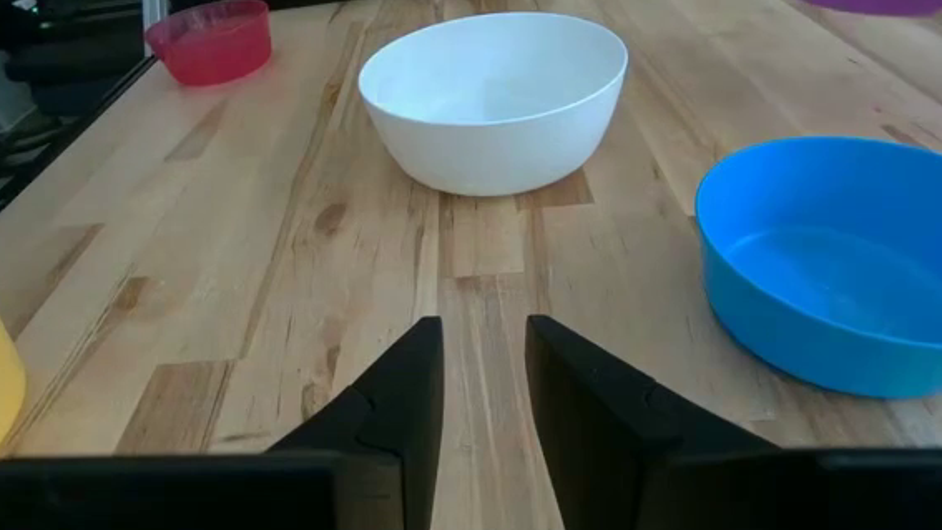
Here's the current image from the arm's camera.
Q: Keeping the blue bowl located at (831, 210) where it is, which way must the white bowl located at (490, 90) be moved to reach it, right or left?
A: Right
Q: Is the white bowl located at (490, 90) positioned nearer to the camera than the blue bowl located at (831, 210), or farther away from it? Answer with closer or farther.
A: Farther
Q: Against the white bowl located at (490, 90), is the blue bowl located at (831, 210) down or up in the picture?
A: Down
